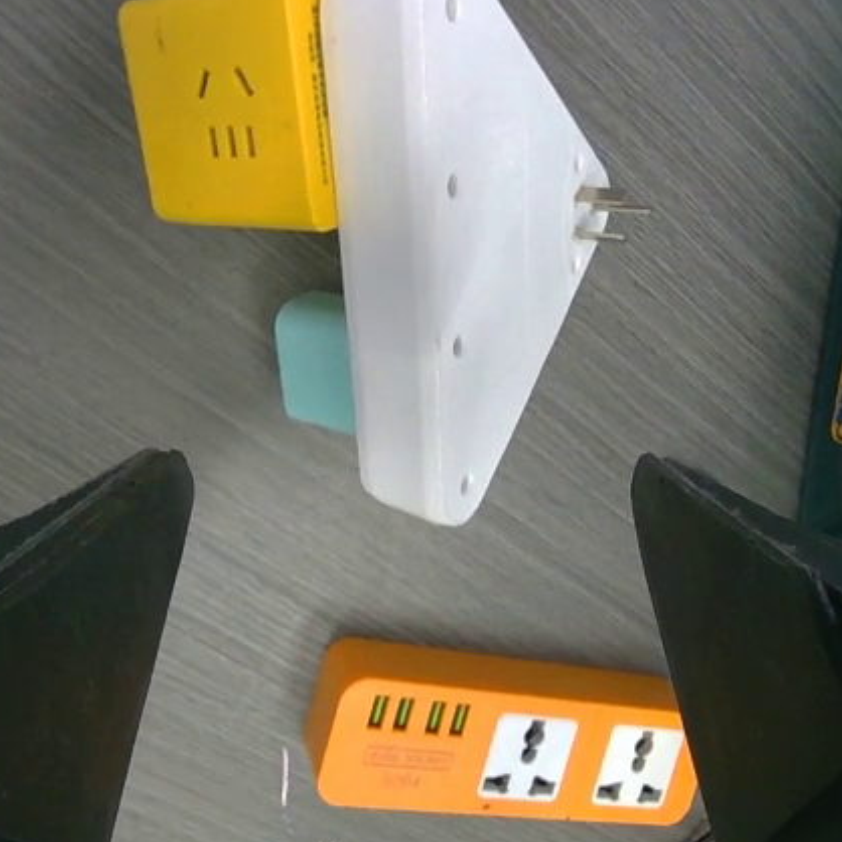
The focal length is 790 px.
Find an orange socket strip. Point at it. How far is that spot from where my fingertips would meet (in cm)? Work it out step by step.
Where the fingertips would meet: pixel (409, 472), depth ≈ 14.9 cm
Orange socket strip: pixel (440, 732), depth ≈ 28.1 cm
Forward = object depth - fingertip depth = 28.1 - 14.9 = 13.2 cm
Right of the fingertips ≈ 0.8 cm
Down from the fingertips ≈ 10.9 cm
Total distance = √(forward² + right² + down²) = √(13.2² + 0.8² + 10.9²) = 17.1 cm
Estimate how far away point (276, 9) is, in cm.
17.9
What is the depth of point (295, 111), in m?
0.19
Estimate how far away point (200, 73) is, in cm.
19.6
